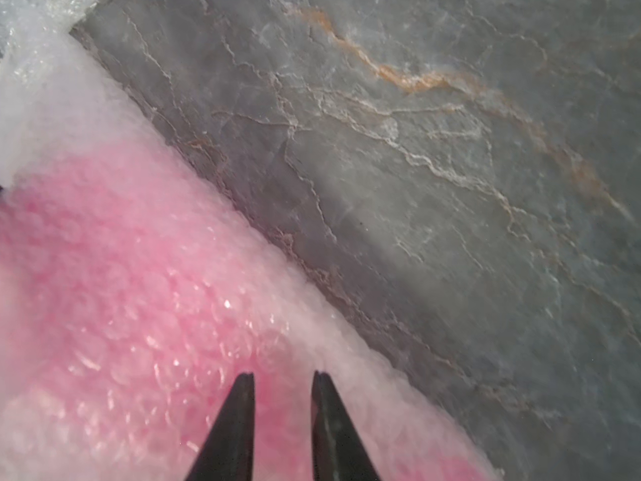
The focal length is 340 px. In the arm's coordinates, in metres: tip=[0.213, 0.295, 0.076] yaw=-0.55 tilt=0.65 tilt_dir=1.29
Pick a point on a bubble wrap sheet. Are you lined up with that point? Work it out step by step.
Bubble wrap sheet: at (108, 305)
Where the gripper would land, going straight down: (289, 381)
Error right in the picture ≈ -0.051 m
Error up in the picture ≈ 0.022 m
Picture right, in the arm's axes = (cos(yaw), sin(yaw)) = (cos(-0.55), sin(-0.55)) = (0.853, -0.523)
Picture up, in the arm's axes = (-sin(yaw), cos(yaw)) = (0.523, 0.853)
Move = error right × picture right + error up × picture up = -0.051 × (0.853, -0.523) + 0.022 × (0.523, 0.853) = (-0.032, 0.045) m
Target = tip + move = (0.213, 0.295) + (-0.032, 0.045) = (0.181, 0.340) m
Length of the move = √((-0.032)² + 0.045²) = 0.055 m
Lined up (within 0.02 m)? 0.055 ≥ 0.02, so no
